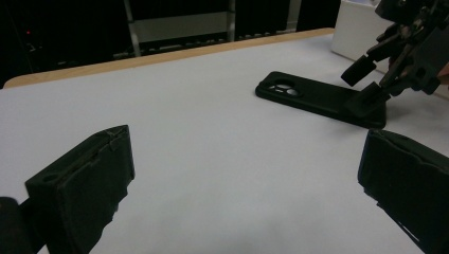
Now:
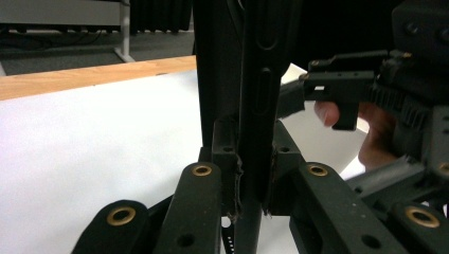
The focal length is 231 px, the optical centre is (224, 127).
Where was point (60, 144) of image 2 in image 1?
[224, 79]
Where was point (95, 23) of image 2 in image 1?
[207, 32]
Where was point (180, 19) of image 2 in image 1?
[278, 21]
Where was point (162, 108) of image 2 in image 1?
[290, 61]
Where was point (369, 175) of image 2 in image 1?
out of view
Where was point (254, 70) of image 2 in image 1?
moved
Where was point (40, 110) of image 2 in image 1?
[205, 62]
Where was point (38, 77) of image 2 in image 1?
[195, 50]
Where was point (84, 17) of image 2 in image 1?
[199, 28]
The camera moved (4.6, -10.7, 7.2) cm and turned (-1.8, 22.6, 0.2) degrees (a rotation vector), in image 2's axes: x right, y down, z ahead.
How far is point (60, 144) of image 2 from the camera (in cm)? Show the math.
In image 1: (224, 79)
Lens distortion: small
Without the rotation = (224, 79) rotated by (1.8, -22.6, -0.2) degrees = (127, 67)
Parallax in y = 67 - 144 = -77 px
Pixels from centre = 67 - 127 = -60 px
Depth = (focal length * move down - pixels from centre * move ahead) / parallax = (231 * (-10.7) - (-60) * 7.2) / (-77) = (-2471.7 - (-432)) / (-77) = -2039.7 / (-77) = 26.5 cm
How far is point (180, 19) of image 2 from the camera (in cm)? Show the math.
In image 1: (278, 21)
Lens distortion: small
Without the rotation = (278, 21) rotated by (1.8, -22.6, -0.2) degrees = (185, 13)
Parallax in y = 13 - 19 = -6 px, too small to triangulate
Depth ≈ 241.0 cm
